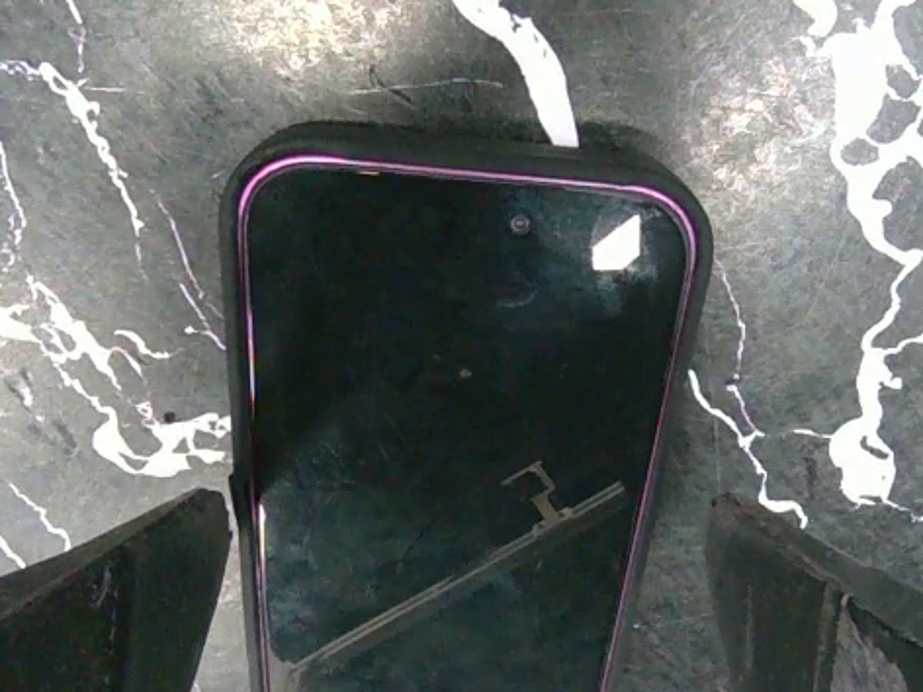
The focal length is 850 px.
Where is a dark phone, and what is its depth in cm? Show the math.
Position in the image: (458, 483)
Endpoints: (234, 457), (653, 486)
Size in pixels = √((653 - 234)² + (486 - 457)²) = 420 px
Physical size ≈ 7.4 cm
Depth = focal length × physical size / size in pixels = 850 × 7.4 / 420 = 15.0 cm
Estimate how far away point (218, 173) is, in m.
0.133
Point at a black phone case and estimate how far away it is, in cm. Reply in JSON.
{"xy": [458, 147], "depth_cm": 12.8}
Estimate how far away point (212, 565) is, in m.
0.143
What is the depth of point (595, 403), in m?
0.144
